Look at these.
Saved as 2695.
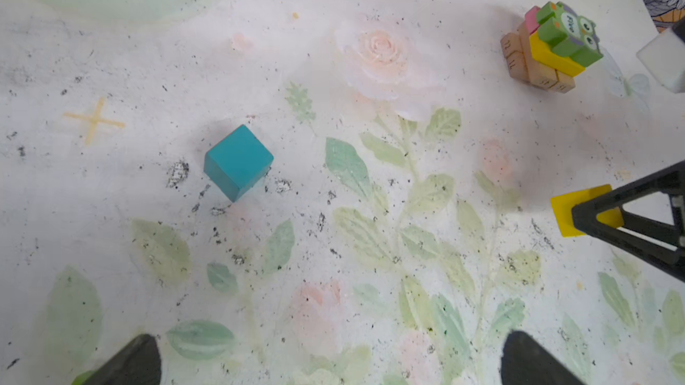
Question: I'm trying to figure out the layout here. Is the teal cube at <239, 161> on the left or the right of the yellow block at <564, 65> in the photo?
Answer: left

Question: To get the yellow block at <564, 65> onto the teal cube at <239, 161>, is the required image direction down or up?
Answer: down

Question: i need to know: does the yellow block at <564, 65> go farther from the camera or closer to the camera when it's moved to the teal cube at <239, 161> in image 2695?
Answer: closer

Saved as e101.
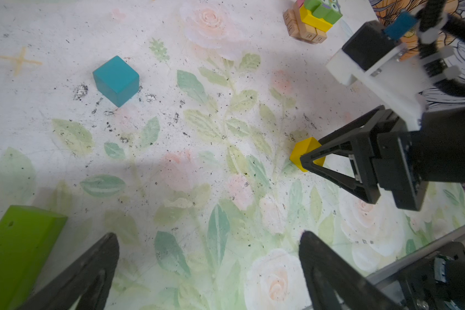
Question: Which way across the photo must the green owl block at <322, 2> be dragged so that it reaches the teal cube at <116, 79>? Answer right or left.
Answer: left

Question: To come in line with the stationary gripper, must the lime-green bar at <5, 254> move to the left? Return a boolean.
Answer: false

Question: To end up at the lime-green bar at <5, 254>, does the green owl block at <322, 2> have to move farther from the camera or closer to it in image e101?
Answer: closer

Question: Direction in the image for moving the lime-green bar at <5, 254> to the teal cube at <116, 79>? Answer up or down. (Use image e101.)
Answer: up

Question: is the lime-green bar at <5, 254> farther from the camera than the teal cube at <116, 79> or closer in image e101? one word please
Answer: closer

